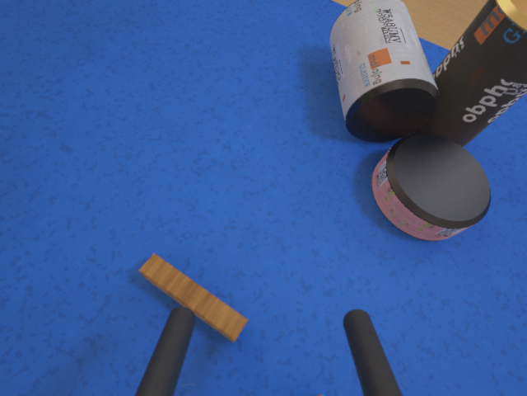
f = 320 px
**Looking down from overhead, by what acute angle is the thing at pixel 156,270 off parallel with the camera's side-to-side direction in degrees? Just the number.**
33

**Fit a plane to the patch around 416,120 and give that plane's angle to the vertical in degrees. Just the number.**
0

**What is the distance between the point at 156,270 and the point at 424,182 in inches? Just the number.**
7.9

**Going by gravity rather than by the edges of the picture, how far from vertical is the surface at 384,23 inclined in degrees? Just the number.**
76

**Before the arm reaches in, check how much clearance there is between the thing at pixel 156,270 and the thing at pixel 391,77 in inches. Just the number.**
6.9

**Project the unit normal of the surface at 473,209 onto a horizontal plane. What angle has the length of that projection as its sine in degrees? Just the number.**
0

